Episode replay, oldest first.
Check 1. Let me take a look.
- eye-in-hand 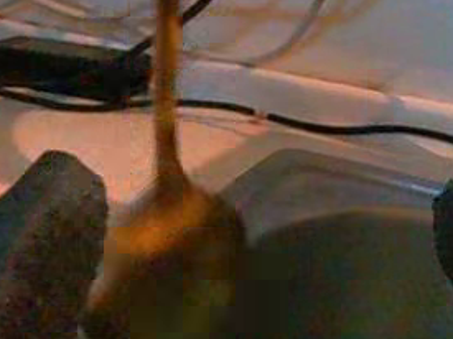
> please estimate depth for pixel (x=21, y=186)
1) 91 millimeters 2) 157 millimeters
1
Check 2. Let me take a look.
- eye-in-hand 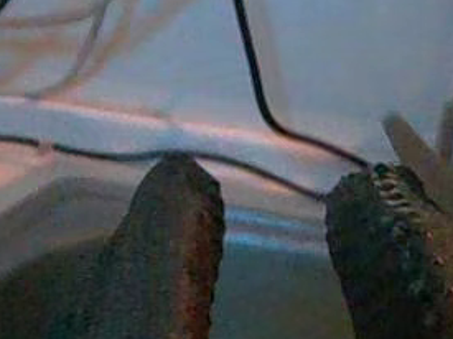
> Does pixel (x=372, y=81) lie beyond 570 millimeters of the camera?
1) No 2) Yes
1
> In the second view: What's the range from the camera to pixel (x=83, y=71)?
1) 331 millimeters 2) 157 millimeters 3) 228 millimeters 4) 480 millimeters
4
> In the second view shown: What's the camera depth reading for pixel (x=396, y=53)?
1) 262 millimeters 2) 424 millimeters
2
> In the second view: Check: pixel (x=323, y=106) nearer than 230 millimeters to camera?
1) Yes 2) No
2
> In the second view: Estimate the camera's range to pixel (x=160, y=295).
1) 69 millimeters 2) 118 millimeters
1
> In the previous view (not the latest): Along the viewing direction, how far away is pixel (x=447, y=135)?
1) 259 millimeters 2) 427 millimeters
2
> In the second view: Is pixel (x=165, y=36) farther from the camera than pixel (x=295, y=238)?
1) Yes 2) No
1
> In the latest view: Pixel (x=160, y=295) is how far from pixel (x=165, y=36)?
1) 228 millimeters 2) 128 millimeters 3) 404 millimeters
3
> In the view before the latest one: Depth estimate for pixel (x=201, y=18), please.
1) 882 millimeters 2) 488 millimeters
2
